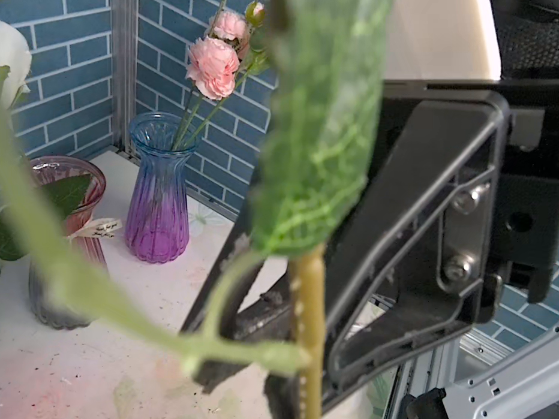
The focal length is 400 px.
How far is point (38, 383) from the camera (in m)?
0.517
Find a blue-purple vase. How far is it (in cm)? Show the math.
Pixel: (156, 189)
Endpoints: (155, 263), (163, 112)
Apparent span = sqrt((163 - 155)**2 + (263 - 112)**2) = 151 px
Actual span ~ 23.5 cm
Distance = focal length * actual span / apparent span = 400 * 23.5 / 151 = 62.3 cm
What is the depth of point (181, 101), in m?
0.832
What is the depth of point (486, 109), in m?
0.095
